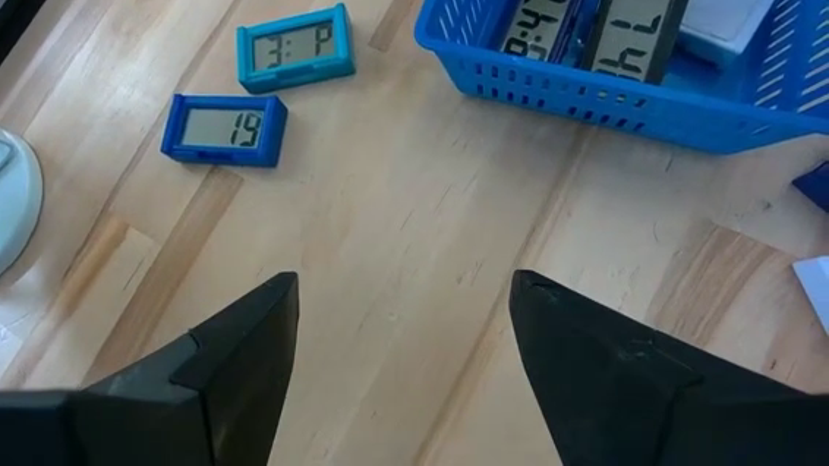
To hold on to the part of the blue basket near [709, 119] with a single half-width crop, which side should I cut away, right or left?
left

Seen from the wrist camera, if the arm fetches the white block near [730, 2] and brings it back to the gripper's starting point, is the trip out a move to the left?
no

